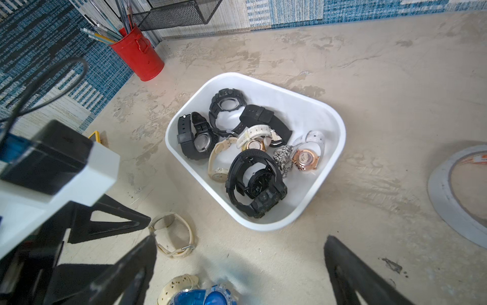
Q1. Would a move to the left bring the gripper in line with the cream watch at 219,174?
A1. Yep

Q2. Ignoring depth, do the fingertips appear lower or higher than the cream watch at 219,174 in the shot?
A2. Lower.

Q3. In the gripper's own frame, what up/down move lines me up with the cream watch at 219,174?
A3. Down 5.9 centimeters.

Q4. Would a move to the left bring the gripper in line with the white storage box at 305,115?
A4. Nope

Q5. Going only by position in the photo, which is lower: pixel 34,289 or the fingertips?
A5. Pixel 34,289.

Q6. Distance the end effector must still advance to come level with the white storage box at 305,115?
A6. Roughly 17.6 centimeters.

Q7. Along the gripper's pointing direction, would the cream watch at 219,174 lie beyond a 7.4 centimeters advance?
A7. Yep

